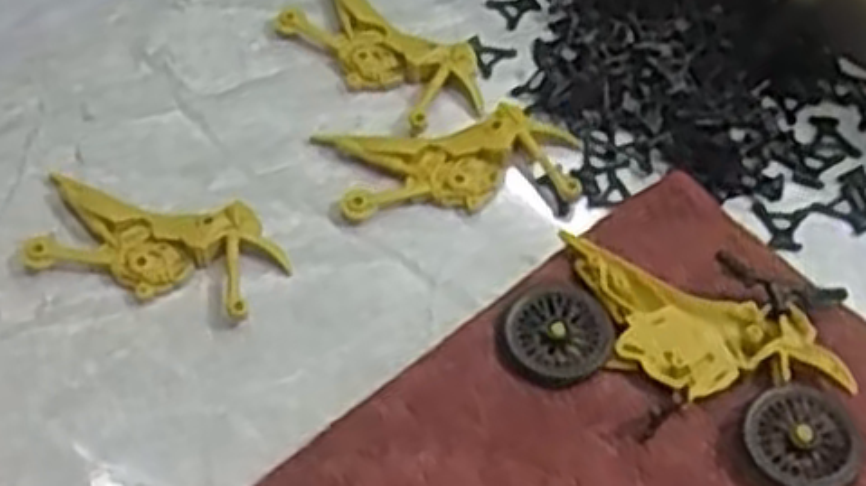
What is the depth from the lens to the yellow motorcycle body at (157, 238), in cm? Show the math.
Edge pixels: (20, 248), (291, 271)
Real size parallel to the image plane ≈ 10.6 cm
Size in the image = sqrt((291 - 20)^2 + (271 - 248)^2) = 272 px
Focal length ≈ 1220 px
Depth = focal length * real size / size in the image = 1220 * 10.6 / 272 = 47.5 cm
